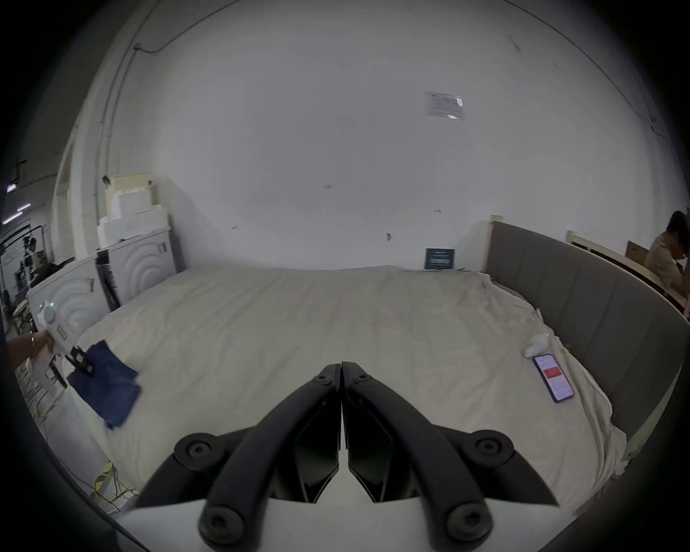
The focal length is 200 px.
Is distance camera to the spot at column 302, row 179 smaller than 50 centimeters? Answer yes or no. no
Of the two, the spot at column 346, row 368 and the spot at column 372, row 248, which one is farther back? the spot at column 372, row 248
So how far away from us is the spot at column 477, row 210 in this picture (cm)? about 97.3 centimeters
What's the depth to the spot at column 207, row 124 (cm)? about 94.5 centimeters
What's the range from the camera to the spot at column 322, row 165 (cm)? about 100.9 centimeters
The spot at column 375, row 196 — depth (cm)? about 103.8 centimeters
